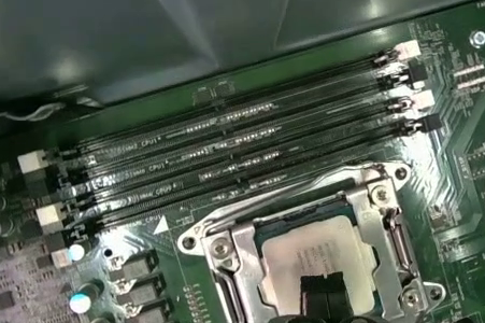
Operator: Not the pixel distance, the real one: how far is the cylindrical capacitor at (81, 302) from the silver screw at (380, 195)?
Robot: The Euclidean distance from the cylindrical capacitor at (81, 302) to the silver screw at (380, 195) measures 12.5 centimetres.
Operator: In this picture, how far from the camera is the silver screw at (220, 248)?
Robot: The z-distance from the camera to the silver screw at (220, 248) is 17.3 centimetres.
